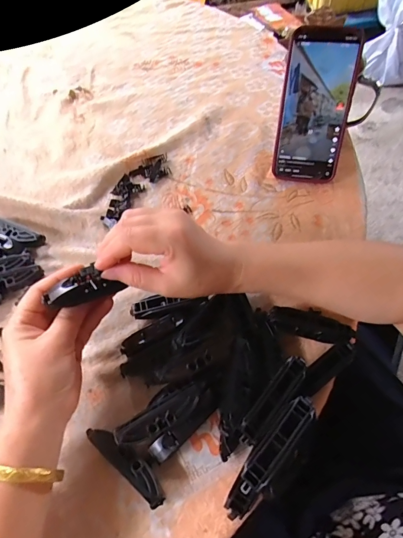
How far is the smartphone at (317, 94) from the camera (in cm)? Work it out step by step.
Opposite edges: (329, 27), (305, 181)
Real size across the line of sight ≈ 17.4 cm
Size in pixels = √((329 - 305)² + (181 - 27)²) = 156 px
Focal length ≈ 340 px
Depth = focal length × real size / size in pixels = 340 × 17.4 / 156 = 37.9 cm
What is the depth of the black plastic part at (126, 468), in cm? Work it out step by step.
Opposite edges: (90, 428), (161, 504)
Real size across the line of sight ≈ 8.5 cm
Size in pixels = √((161 - 90)² + (504 - 428)²) = 104 px
Depth = focal length × real size / size in pixels = 340 × 8.5 / 104 = 27.8 cm
